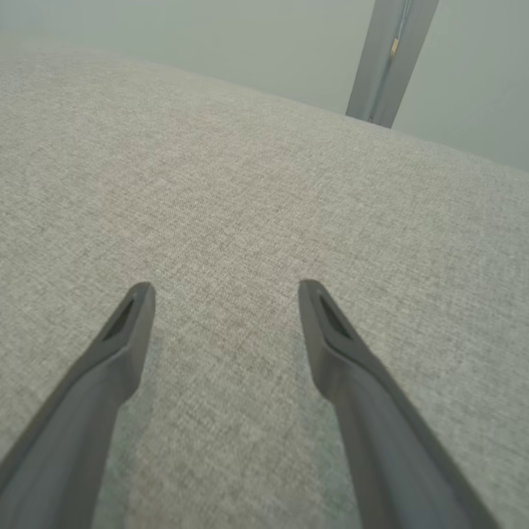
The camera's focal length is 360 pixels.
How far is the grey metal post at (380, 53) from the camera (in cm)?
48.0
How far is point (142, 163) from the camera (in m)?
0.192
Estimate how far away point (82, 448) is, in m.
0.063
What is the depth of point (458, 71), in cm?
45.5
